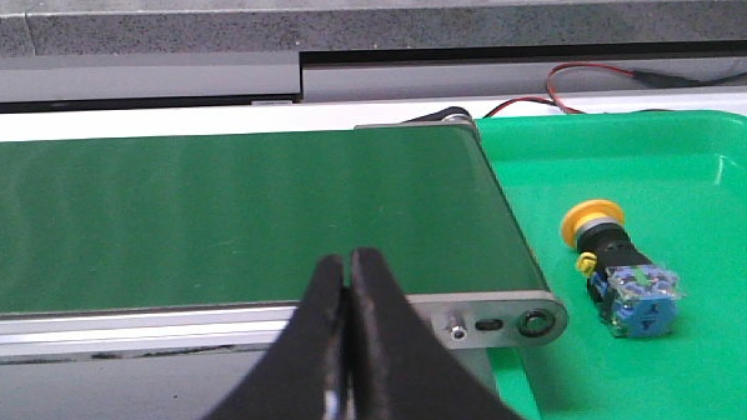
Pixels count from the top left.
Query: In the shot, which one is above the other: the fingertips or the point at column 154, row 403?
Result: The fingertips.
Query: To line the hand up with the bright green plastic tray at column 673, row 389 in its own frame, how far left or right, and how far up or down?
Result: 0.153 metres right, 0.147 metres down.
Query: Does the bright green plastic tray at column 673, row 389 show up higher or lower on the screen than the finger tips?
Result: Lower.
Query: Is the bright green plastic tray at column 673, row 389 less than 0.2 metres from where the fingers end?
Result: Nope.
